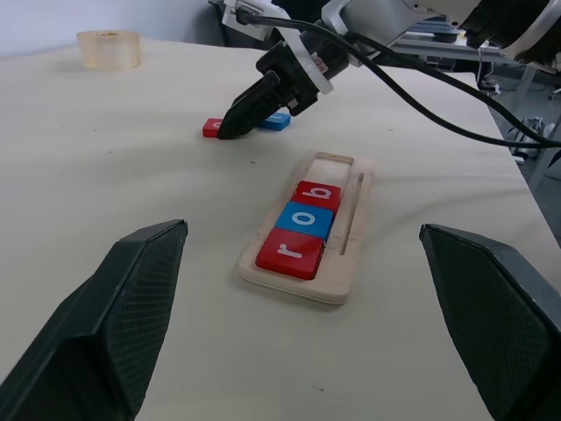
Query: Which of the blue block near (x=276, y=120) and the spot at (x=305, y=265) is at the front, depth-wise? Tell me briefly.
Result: The spot at (x=305, y=265) is closer to the camera.
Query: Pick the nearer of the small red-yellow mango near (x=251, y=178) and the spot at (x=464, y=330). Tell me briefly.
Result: I don't see a small red-yellow mango.
